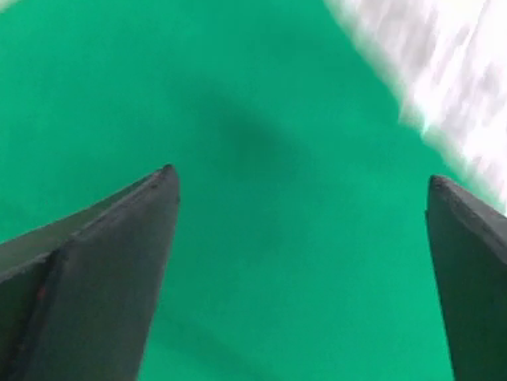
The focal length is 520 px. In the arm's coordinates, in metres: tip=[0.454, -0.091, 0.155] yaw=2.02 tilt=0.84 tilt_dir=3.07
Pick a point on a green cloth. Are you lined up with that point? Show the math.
Green cloth: pixel (183, 47)
Going straight down, the gripper lands at: (183, 115)
Gap right in the picture ≈ 0.001 m
Gap up in the picture ≈ 0.035 m
Picture right, in the arm's axes = (cos(yaw), sin(yaw)) = (cos(2.02), sin(2.02)) = (-0.434, 0.901)
Picture up, in the arm's axes = (-sin(yaw), cos(yaw)) = (-0.901, -0.434)
Move = gap right · picture right + gap up · picture up = 0.001 · (-0.434, 0.901) + 0.035 · (-0.901, -0.434) = (-0.032, -0.014) m
Goal = tip + move = (0.454, -0.091) + (-0.032, -0.014) = (0.422, -0.105) m
Distance to move = √((-0.032)² + (-0.014)²) = 0.035 m
Lined up (within 0.02 m)? 0.035 ≥ 0.02, so no
